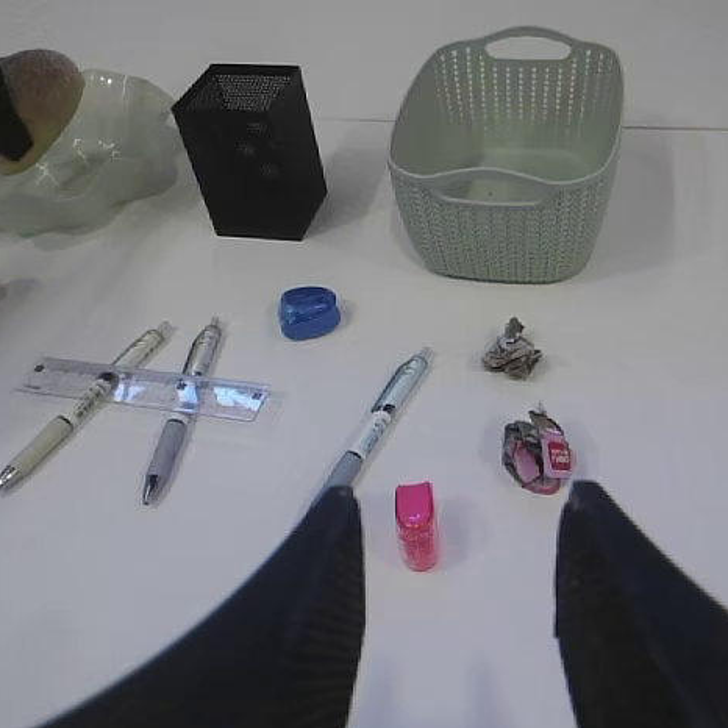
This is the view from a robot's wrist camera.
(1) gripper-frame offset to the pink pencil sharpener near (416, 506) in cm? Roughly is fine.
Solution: left 2; down 15; forward 21
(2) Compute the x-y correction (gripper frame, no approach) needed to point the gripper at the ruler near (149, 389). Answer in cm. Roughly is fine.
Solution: left 19; down 15
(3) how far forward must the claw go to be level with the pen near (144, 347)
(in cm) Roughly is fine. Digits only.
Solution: 37
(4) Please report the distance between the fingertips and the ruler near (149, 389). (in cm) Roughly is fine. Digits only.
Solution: 42
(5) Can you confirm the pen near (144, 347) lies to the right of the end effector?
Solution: no
